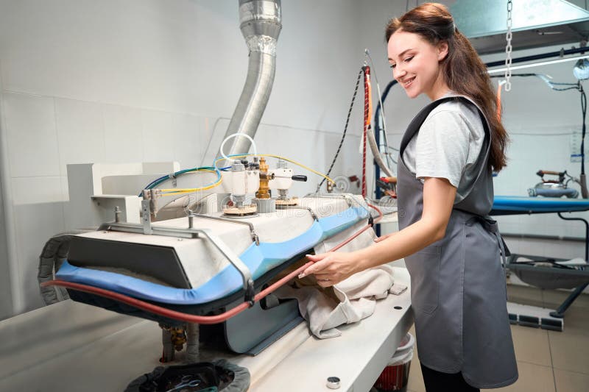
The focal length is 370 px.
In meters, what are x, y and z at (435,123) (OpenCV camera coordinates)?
(0.33, -0.17, 0.86)

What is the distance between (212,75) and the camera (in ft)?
6.32

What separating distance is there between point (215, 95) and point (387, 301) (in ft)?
4.41

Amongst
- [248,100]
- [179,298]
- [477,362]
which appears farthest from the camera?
[248,100]

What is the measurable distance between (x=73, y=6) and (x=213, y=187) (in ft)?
2.99

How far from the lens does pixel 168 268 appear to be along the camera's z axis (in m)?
0.65

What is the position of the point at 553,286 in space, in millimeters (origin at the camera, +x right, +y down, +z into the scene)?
(1905, 667, 2719)

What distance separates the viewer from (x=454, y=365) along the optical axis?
0.96 m

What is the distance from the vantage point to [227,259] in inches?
27.2

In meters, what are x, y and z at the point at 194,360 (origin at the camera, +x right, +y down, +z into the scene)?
(-0.23, 0.38, 0.86)

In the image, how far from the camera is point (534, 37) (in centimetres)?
258

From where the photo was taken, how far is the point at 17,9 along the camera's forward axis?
1.13 metres

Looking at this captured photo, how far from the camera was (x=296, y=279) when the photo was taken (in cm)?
113

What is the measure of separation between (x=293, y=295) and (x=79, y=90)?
1031mm

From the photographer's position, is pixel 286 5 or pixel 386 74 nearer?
pixel 286 5

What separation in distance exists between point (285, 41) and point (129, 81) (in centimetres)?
138

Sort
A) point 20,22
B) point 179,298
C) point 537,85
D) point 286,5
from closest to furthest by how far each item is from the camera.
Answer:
point 179,298 < point 20,22 < point 286,5 < point 537,85

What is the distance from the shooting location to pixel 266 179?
3.43 feet

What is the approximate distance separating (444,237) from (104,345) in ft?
3.21

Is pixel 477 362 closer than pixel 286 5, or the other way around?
pixel 477 362

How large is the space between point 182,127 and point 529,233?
3349 mm

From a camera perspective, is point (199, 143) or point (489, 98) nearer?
point (489, 98)

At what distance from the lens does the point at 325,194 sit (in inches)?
54.9
